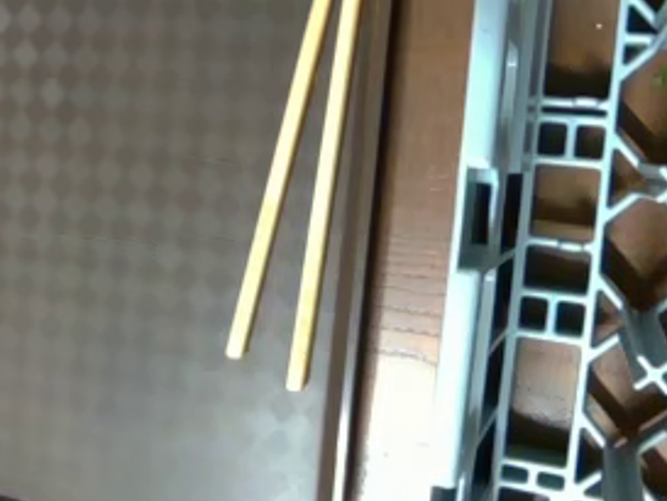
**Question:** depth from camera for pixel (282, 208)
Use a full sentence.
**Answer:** The depth at pixel (282, 208) is 347 millimetres.

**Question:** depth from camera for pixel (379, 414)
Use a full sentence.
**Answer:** The depth at pixel (379, 414) is 346 millimetres.

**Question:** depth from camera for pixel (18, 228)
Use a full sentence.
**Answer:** The depth at pixel (18, 228) is 391 millimetres.

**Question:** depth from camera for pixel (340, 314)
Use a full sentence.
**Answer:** The depth at pixel (340, 314) is 344 millimetres.

